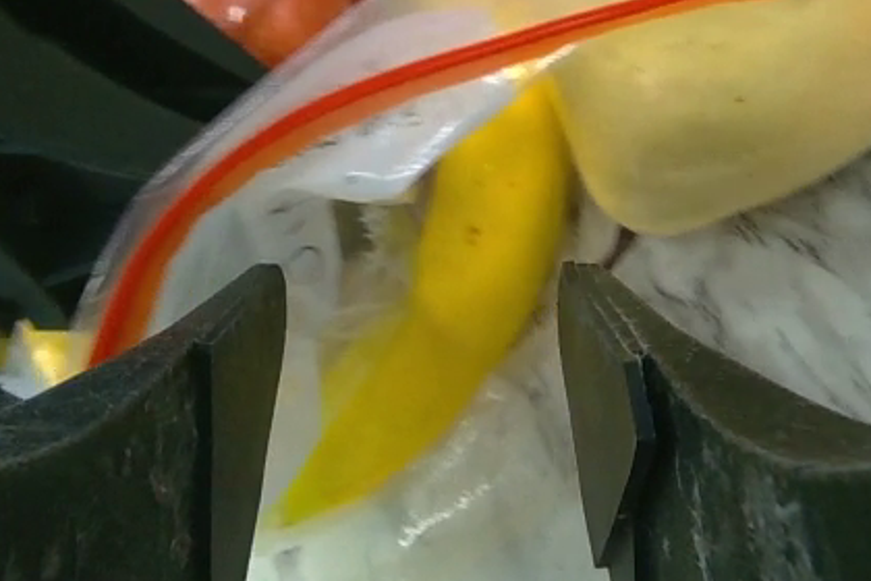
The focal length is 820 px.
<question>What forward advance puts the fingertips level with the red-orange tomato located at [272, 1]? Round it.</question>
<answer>About 8cm</answer>
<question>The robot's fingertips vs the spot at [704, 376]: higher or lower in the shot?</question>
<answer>Higher</answer>
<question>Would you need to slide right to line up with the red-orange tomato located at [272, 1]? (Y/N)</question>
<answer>N</answer>
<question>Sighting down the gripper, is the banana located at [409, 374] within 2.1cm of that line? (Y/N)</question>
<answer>N</answer>
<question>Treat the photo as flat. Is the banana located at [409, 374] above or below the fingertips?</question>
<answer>Below</answer>
